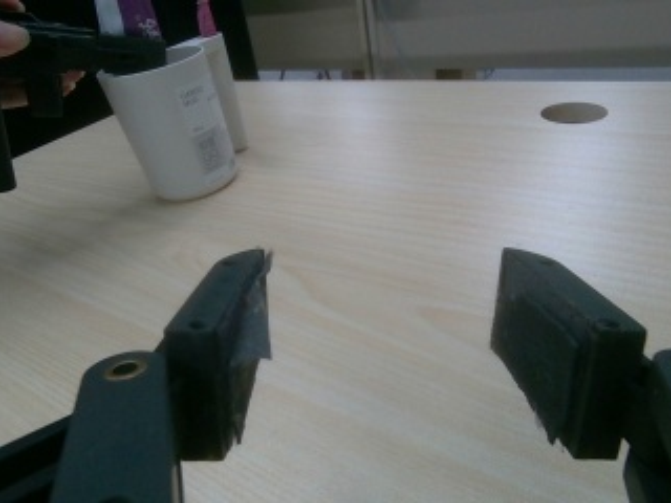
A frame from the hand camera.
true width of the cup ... 6.9 centimetres
